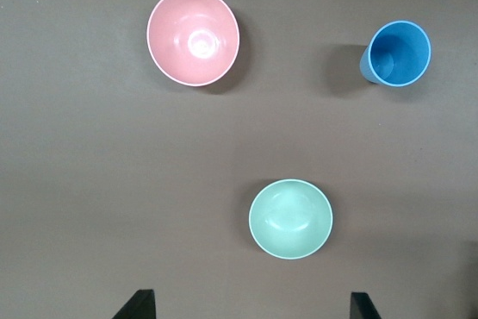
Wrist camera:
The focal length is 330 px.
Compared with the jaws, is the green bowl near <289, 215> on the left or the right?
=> Right.
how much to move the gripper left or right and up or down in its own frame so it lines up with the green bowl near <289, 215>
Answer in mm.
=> 36 mm right, 53 mm down.
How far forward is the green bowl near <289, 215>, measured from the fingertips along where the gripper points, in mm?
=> Roughly 416 mm.
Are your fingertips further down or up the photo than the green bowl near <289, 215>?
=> Down.
